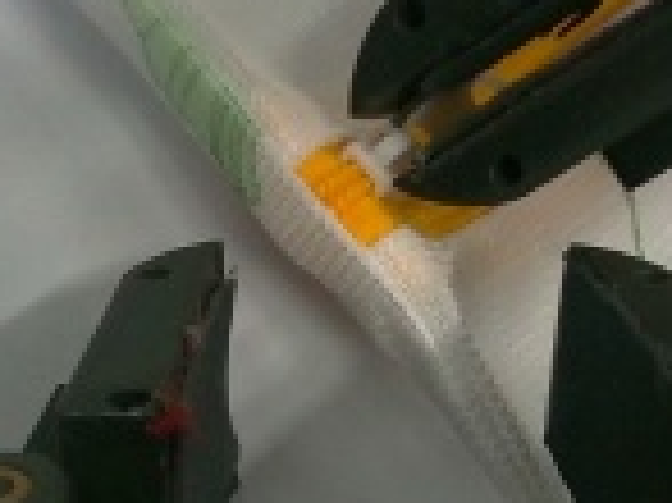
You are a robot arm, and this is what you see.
Q1. how far apart point x=322, y=496 and the orange strip near x=340, y=185
1) 0.024 metres 2) 0.045 metres
A1. 2) 0.045 metres

Q2. Looking at this photo, what's the depth of the orange strip near x=340, y=185?
1) 0.105 metres 2) 0.073 metres
A2. 1) 0.105 metres

Q3. For my depth test, please say which of point x=57, y=262 and point x=43, y=468 is the farther object.
1) point x=57, y=262 2) point x=43, y=468
A3. 1) point x=57, y=262

